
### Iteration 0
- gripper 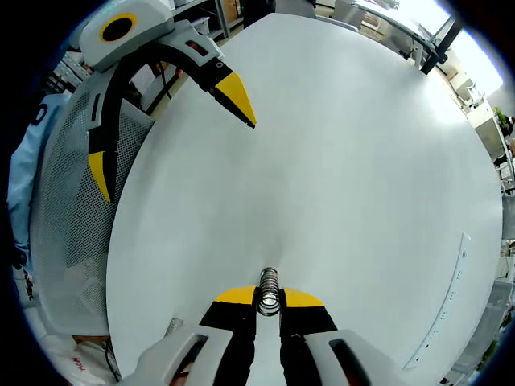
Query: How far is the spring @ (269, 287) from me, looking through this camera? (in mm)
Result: about 111 mm
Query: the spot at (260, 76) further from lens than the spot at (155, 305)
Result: yes
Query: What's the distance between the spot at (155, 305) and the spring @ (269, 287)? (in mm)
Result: about 166 mm

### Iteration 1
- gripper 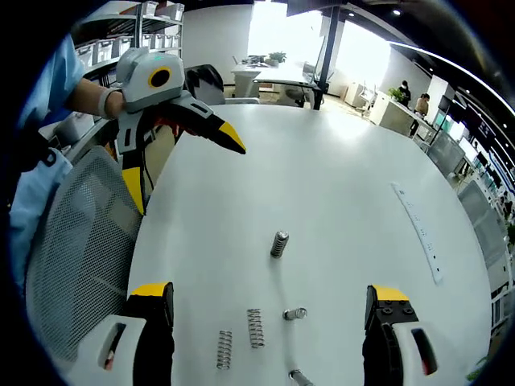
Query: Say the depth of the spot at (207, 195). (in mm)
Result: about 286 mm
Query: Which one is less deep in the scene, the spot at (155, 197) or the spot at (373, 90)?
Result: the spot at (155, 197)
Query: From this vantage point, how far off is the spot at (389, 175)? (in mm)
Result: about 394 mm

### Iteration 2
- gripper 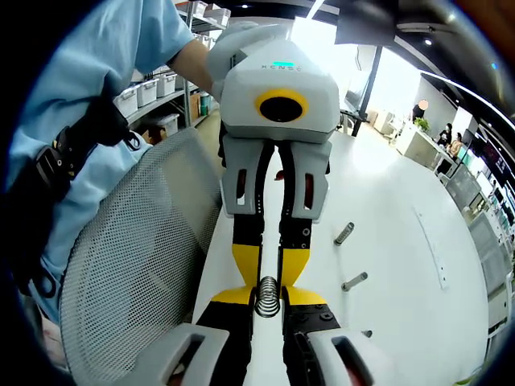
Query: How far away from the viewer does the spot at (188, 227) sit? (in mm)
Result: about 279 mm
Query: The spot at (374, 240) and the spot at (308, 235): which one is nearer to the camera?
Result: the spot at (308, 235)
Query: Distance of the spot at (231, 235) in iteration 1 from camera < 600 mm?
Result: yes
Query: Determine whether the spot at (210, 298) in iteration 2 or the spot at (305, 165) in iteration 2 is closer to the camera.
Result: the spot at (305, 165) in iteration 2
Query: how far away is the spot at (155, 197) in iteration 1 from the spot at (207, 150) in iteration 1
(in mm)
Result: about 165 mm
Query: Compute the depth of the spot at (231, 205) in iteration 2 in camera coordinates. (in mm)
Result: about 124 mm
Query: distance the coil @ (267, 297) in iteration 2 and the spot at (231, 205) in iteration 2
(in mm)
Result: about 71 mm
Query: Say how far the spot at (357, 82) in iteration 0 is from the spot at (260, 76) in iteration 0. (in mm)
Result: about 158 mm
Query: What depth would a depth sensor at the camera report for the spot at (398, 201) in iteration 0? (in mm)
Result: about 167 mm
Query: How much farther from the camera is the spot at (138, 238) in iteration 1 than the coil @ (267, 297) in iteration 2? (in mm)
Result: 112 mm
